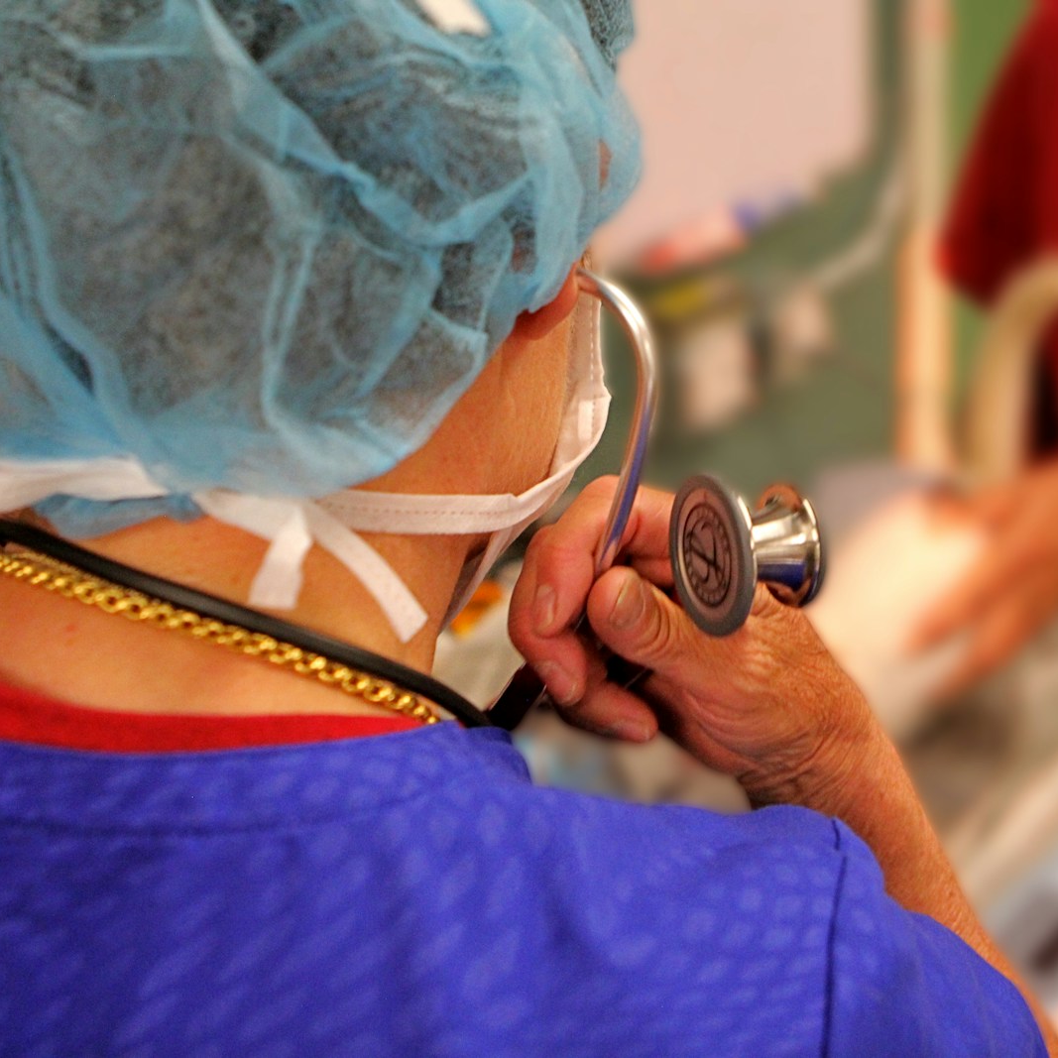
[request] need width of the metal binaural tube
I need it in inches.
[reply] approximately 0.2 inches
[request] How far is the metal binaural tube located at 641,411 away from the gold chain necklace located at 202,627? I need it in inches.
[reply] approximately 5.4 inches
